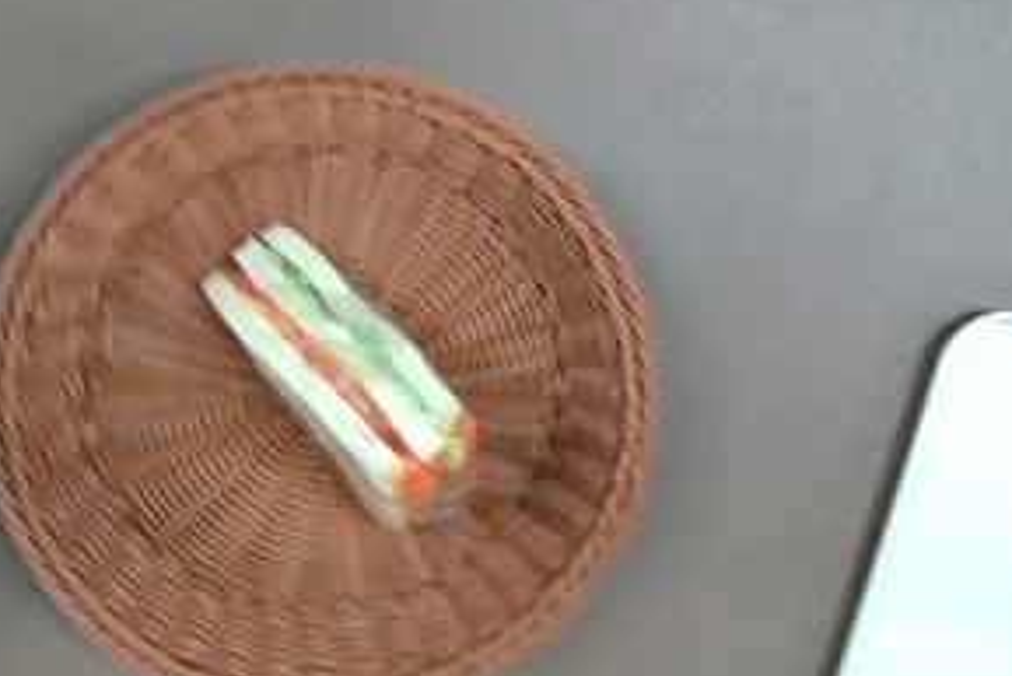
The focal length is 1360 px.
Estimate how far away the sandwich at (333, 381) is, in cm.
55.6
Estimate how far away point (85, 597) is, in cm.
59.3
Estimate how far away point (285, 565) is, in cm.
64.1
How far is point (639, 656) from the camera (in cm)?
67.7
